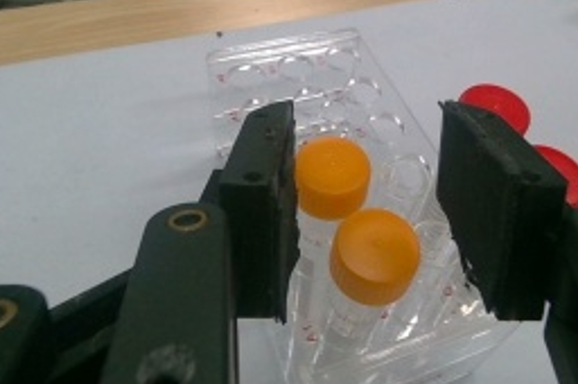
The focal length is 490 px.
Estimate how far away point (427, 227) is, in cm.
17.7
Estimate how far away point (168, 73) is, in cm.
32.8
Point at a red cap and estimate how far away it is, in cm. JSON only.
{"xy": [488, 96], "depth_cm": 13.6}
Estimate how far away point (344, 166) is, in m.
0.13
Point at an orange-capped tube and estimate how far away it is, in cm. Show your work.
Location: (333, 163)
Edges: (334, 138), (334, 217)
Span in pixels = 217 − 138 = 79 px
Actual span ≈ 2.1 cm
Depth = focal length × actual span / span in pixels = 490 × 2.1 / 79 = 13.0 cm
